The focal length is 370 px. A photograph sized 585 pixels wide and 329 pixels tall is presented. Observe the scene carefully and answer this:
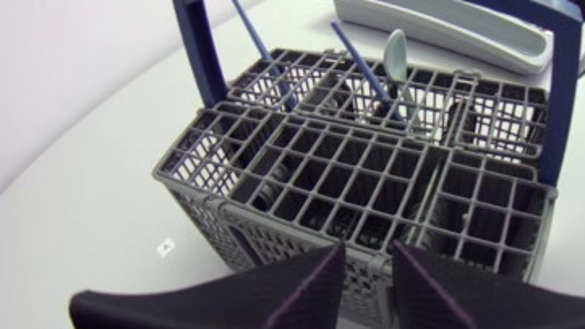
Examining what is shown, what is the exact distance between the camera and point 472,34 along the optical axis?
38.6cm

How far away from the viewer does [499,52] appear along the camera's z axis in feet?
1.207

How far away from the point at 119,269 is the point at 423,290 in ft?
1.118

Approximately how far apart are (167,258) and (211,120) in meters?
0.152

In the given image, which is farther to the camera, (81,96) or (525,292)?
(81,96)

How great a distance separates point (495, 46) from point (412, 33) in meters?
0.130

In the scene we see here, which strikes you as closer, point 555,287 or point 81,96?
point 555,287

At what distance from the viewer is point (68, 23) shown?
1.619 feet

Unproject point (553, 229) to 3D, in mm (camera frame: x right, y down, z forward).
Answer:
(211, 56, 243)

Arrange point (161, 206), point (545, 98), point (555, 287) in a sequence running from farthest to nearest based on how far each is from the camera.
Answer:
point (161, 206)
point (555, 287)
point (545, 98)

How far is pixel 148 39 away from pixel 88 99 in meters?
0.152

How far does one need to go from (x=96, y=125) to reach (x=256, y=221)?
0.472 m

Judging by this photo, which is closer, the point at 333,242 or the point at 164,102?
the point at 333,242

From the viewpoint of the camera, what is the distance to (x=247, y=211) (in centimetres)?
18.4

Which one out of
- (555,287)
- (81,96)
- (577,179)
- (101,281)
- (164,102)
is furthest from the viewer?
(81,96)

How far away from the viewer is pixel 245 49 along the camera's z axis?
57.3 centimetres

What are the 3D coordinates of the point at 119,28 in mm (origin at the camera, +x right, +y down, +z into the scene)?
(-313, -228, 562)

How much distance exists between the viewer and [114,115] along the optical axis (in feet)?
1.755

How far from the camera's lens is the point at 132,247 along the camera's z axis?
346mm

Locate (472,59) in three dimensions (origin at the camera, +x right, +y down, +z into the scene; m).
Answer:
(0.231, -0.140, 0.424)

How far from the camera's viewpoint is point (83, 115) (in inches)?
22.94

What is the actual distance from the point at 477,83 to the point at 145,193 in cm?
35.1

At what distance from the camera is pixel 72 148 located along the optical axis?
508 millimetres
